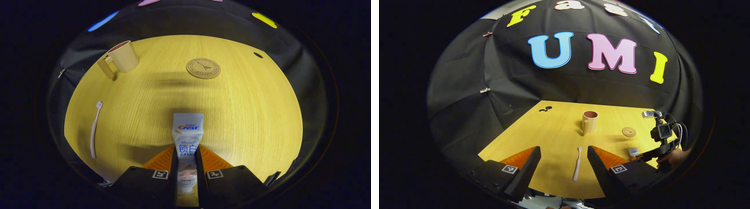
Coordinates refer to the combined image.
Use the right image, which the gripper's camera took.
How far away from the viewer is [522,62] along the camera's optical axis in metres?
0.591

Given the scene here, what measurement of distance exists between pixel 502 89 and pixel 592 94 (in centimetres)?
73.6

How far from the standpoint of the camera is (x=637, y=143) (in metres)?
0.311

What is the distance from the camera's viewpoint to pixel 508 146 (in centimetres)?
32.9

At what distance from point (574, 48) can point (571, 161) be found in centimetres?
66.9

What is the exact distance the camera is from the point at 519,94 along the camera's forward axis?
73.2cm

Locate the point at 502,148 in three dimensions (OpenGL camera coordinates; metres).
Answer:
(-0.277, -0.211, -0.308)

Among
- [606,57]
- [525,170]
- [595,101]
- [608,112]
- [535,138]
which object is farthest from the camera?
[595,101]

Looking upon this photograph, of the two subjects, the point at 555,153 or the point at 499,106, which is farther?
the point at 499,106

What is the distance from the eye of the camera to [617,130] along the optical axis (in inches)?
16.77

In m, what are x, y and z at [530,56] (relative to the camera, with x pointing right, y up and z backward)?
(-0.247, 0.416, -0.557)

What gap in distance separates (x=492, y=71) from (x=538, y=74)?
0.418 meters

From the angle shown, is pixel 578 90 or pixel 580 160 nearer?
pixel 580 160

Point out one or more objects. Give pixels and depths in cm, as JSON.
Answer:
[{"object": "toothbrush", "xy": [578, 163], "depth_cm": 26.5}, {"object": "cup", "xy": [589, 121], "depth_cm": 40.0}]

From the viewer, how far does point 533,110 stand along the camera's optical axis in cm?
65.9

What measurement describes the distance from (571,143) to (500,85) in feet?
2.389

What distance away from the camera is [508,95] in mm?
697

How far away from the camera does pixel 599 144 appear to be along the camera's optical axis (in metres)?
0.355
